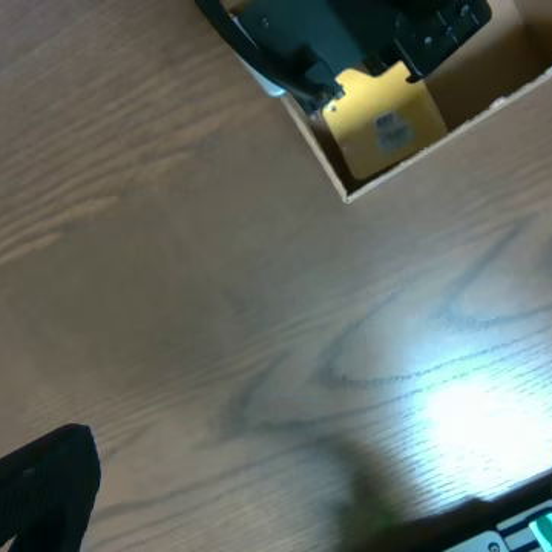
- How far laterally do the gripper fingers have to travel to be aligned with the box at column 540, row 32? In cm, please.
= 16.2 right
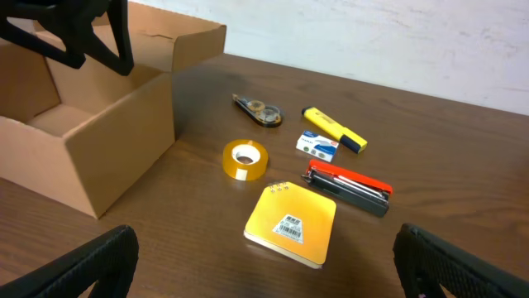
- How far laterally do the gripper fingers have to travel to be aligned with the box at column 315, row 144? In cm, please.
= 7.1 right
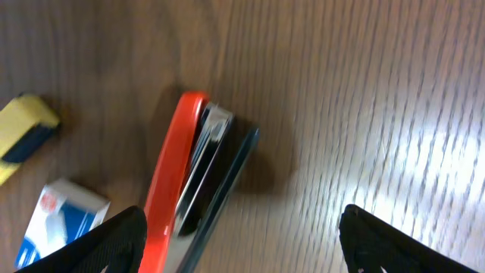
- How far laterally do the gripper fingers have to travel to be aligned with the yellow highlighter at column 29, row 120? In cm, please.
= 10.6 left
